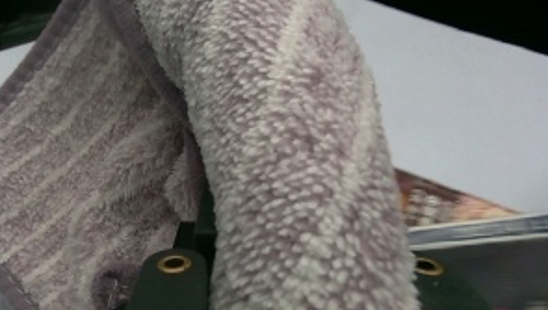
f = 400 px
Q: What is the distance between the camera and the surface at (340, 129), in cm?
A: Around 7.9 cm.
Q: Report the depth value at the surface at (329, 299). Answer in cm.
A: 6.0 cm, roughly.
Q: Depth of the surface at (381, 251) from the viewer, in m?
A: Looks like 0.068 m.
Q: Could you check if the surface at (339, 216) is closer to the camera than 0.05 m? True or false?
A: false
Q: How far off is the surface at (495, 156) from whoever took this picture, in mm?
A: It's about 303 mm away.
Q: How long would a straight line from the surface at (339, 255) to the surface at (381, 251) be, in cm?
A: Roughly 0.8 cm.
